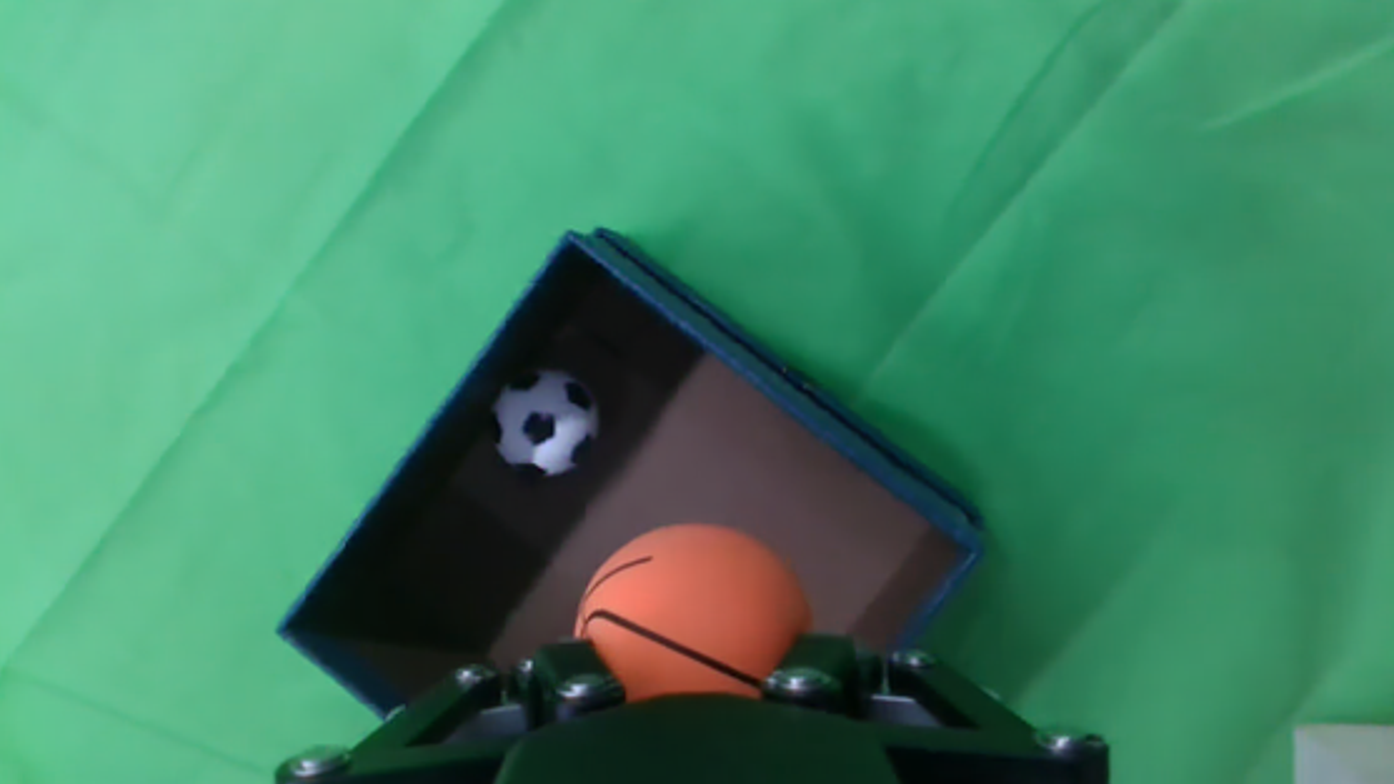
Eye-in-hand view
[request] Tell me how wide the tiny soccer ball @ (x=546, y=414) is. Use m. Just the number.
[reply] 0.032
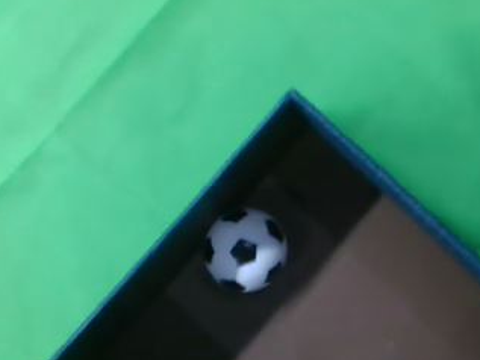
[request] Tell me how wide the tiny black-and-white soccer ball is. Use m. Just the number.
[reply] 0.033
